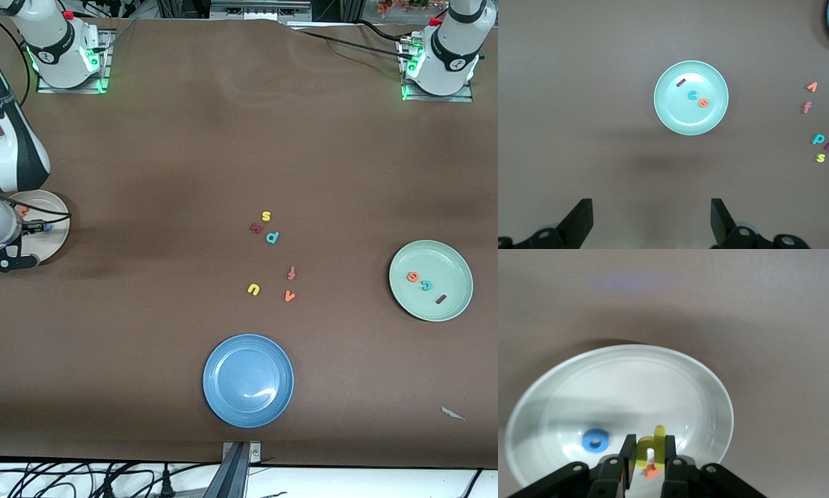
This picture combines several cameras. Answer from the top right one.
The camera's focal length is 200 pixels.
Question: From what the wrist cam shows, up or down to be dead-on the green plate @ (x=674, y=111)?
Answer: up

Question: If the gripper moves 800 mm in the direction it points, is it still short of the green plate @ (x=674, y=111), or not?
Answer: no

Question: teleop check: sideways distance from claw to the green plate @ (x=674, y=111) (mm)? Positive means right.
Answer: 36

